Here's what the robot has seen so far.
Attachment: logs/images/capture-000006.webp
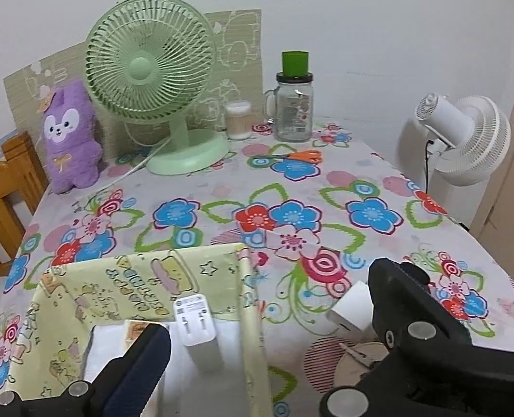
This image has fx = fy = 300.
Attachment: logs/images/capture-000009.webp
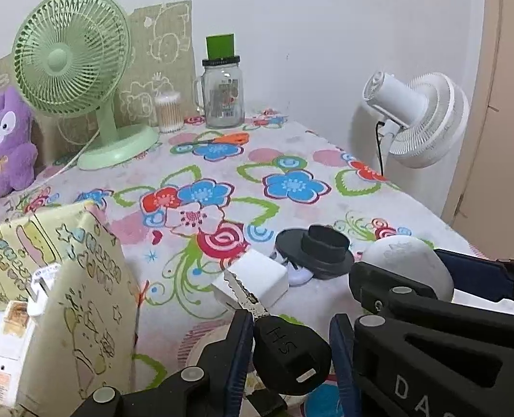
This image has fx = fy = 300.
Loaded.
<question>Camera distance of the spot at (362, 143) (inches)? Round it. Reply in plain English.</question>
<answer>The distance between the camera and the spot at (362, 143) comes out to 35 inches.</answer>
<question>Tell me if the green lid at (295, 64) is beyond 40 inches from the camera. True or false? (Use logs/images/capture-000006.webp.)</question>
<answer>False.</answer>
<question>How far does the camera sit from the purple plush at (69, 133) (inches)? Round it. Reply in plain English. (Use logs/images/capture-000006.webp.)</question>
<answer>The camera is separated from the purple plush at (69, 133) by 19 inches.</answer>
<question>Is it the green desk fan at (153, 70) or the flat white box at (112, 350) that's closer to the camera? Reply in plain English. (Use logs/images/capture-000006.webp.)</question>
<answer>Of the two, the green desk fan at (153, 70) and the flat white box at (112, 350), the one nearest the camera is the flat white box.</answer>
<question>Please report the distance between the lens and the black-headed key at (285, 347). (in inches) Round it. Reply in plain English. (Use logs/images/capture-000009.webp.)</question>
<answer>The distance from the camera to the black-headed key at (285, 347) is 4 inches.</answer>
